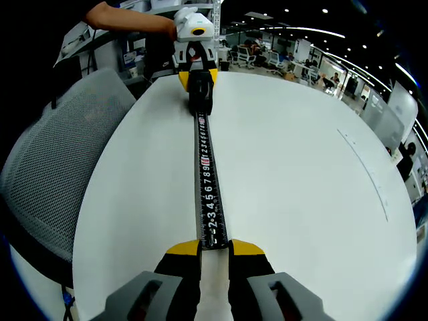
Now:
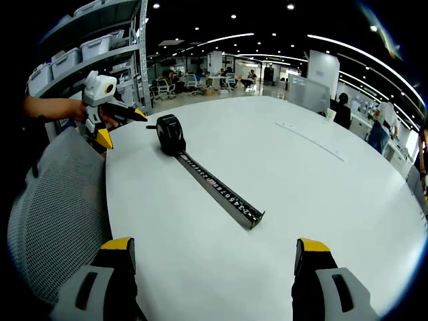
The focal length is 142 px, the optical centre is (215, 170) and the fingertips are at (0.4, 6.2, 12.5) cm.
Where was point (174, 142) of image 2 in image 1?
[197, 101]
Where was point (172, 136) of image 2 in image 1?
[197, 92]
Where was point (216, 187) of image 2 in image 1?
[204, 170]
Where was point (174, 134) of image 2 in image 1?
[198, 91]
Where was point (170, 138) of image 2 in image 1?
[195, 95]
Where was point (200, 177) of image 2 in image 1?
[198, 150]
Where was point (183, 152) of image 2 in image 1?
[204, 115]
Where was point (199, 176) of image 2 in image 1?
[198, 148]
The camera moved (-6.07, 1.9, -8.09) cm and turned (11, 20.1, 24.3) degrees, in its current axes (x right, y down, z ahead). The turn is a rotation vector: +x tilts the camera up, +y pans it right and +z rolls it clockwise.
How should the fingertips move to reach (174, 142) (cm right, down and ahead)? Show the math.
Same point in image 1: (197, 101)
Lens distortion: small
Corrected for the turn = (197, 101) rotated by (-11, -20.1, -24.3) degrees = (122, 149)
Parallax in x = 122 - 174 = -52 px
Pixels from centre = 122 - 215 = -93 px
Depth = (focal length * move right - pixels from centre * move ahead) / parallax = (142 * (-6.07) - (-93) * (-8.09)) / (-52) = (-861.94 - 752.37) / (-52) = -1614.31 / (-52) = 31.0 cm
Right of the camera ≈ -9.4 cm
Down from the camera ≈ -6.4 cm
Offset = (right, down, depth) - fingertips = (-9.4, -6.4, 31.0) - (0.4, 6.2, 12.5) = (-9.8, -12.6, 18.5) cm
Would closing now pinch that exact spot? no
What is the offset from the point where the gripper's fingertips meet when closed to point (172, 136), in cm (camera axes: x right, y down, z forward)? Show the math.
Same point in image 1: (197, 92)
Lens distortion: large, but it has little effect on this depth
Corrected for the turn = (197, 92) rotated by (-11, -20.1, -24.3) degrees = (118, 141)
Parallax in x = 118 - 172 = -54 px
Pixels from centre = 118 - 215 = -97 px
Depth = (focal length * move right - pixels from centre * move ahead) / parallax = (142 * (-6.07) - (-97) * (-8.09)) / (-54) = (-861.94 - 784.73) / (-54) = -1646.67 / (-54) = 30.5 cm
Right of the camera ≈ -9.7 cm
Down from the camera ≈ -7.9 cm
Offset = (right, down, depth) - fingertips = (-9.7, -7.9, 30.5) - (0.4, 6.2, 12.5) = (-10.1, -14.1, 18.0) cm
Would closing now pinch that exact spot? no
